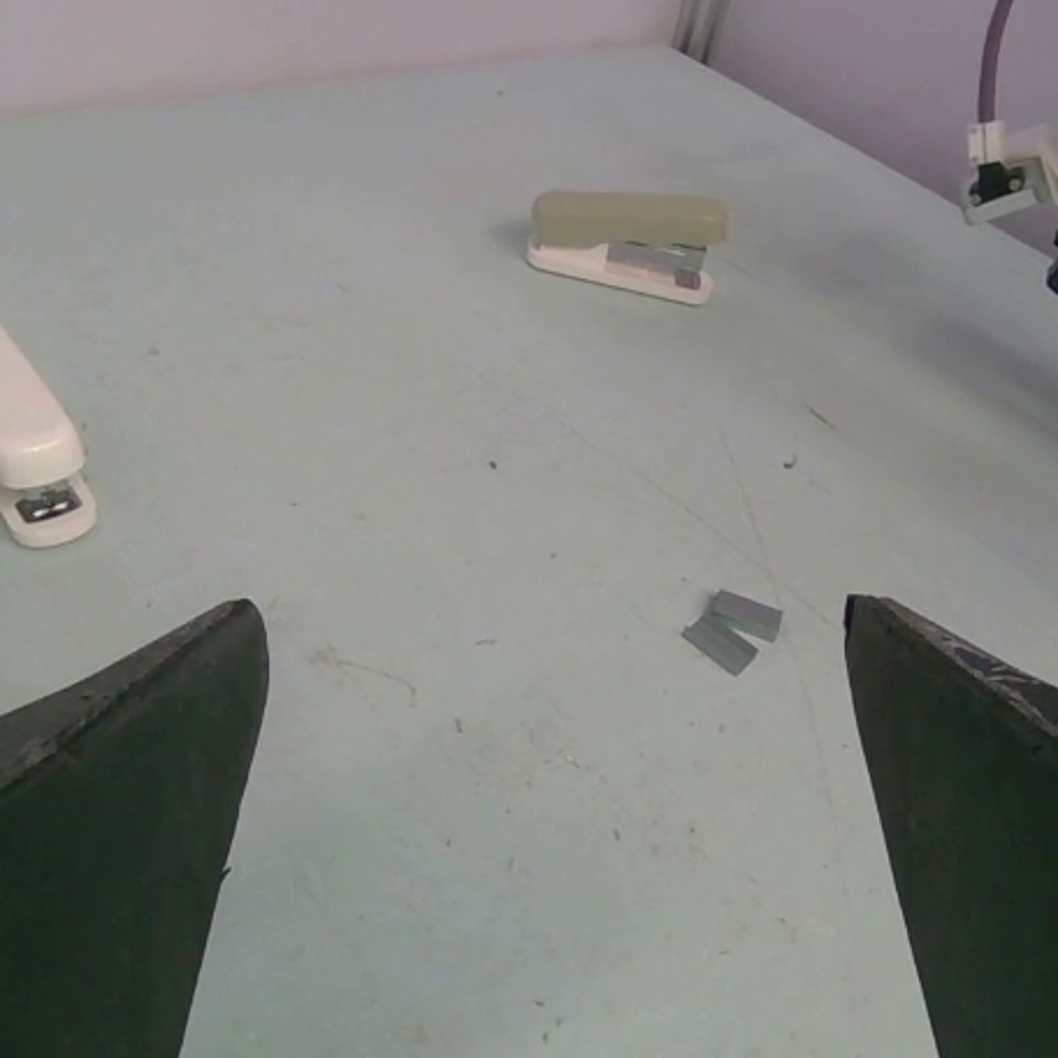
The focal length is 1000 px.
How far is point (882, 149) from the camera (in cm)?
81.8
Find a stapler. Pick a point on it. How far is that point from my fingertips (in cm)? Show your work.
Where the fingertips would meet: pixel (556, 623), depth ≈ 14.9 cm
Stapler: pixel (625, 240), depth ≈ 54.6 cm
Forward = object depth - fingertip depth = 54.6 - 14.9 = 39.7 cm
Right of the fingertips ≈ 3.4 cm
Down from the fingertips ≈ -16.2 cm
Straight-line distance = √(forward² + right² + down²) = √(39.7² + 3.4² + (-16.2)²) = 43.0 cm
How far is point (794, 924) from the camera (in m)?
0.303
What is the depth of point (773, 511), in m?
0.444
